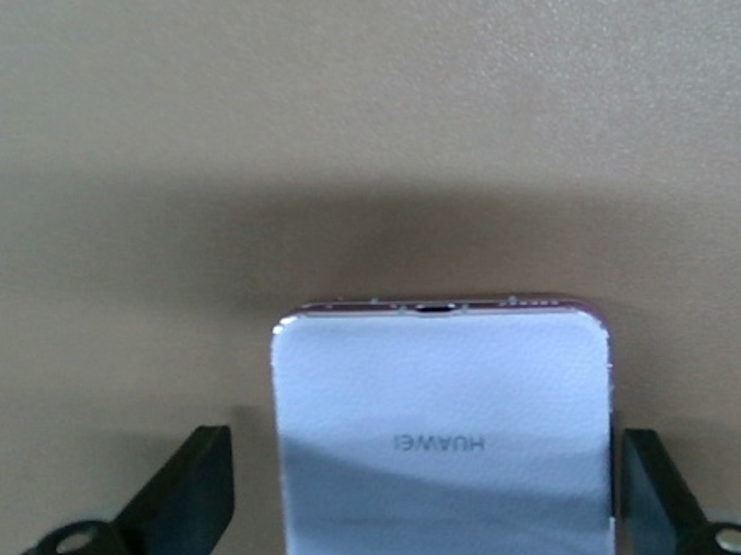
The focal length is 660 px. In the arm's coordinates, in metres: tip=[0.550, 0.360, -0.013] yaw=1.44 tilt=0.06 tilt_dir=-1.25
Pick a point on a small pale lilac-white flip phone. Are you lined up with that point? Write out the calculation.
Small pale lilac-white flip phone: at (448, 452)
Going straight down, the gripper lands at: (427, 444)
Offset right in the picture ≈ 0.007 m
Offset up in the picture ≈ 0.010 m
Picture right, in the arm's axes = (cos(yaw), sin(yaw)) = (cos(1.44), sin(1.44)) = (0.130, 0.991)
Picture up, in the arm's axes = (-sin(yaw), cos(yaw)) = (-0.991, 0.130)
Move = offset right × picture right + offset up × picture up = 0.007 × (0.130, 0.991) + 0.010 × (-0.991, 0.130) = (-0.009, 0.008) m
Target = tip + move = (0.550, 0.360) + (-0.009, 0.008) = (0.541, 0.368) m
Length of the move = √((-0.009)² + 0.008²) = 0.012 m
Lined up (within 0.02 m)? 0.012 < 0.02, so yes
